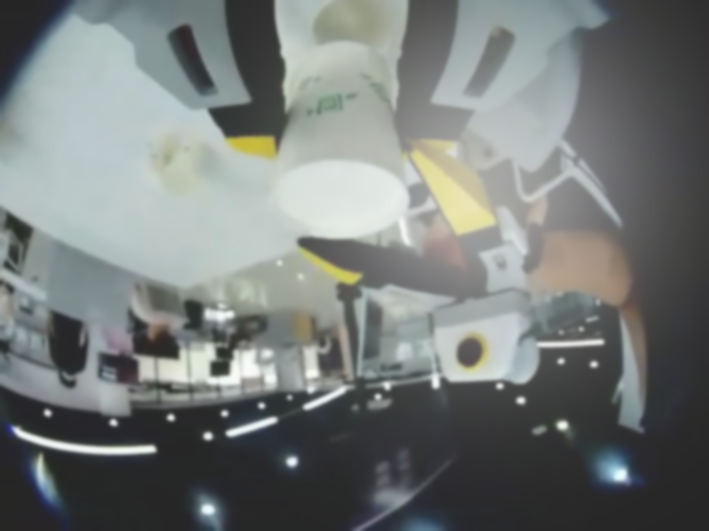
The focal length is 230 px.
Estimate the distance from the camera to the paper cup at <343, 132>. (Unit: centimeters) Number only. 6.6
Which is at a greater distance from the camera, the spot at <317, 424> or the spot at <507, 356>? spot at <317, 424>
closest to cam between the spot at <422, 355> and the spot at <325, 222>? spot at <325, 222>
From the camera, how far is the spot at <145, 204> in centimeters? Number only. 40.1
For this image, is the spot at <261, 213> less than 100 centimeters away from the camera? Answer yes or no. Yes
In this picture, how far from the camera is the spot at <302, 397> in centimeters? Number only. 545.5
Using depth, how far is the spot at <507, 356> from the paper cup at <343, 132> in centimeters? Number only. 17.0
